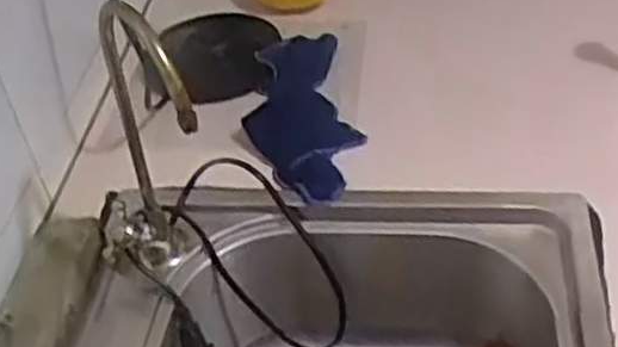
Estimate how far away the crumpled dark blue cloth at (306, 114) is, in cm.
80.5
